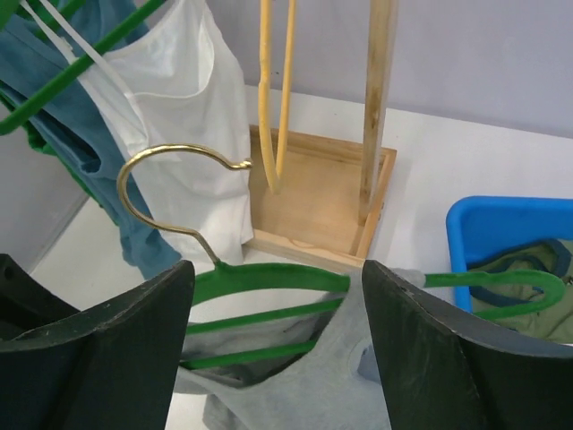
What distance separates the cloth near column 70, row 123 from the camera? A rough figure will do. Its depth is about 0.40 m.
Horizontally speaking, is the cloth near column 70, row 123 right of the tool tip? no
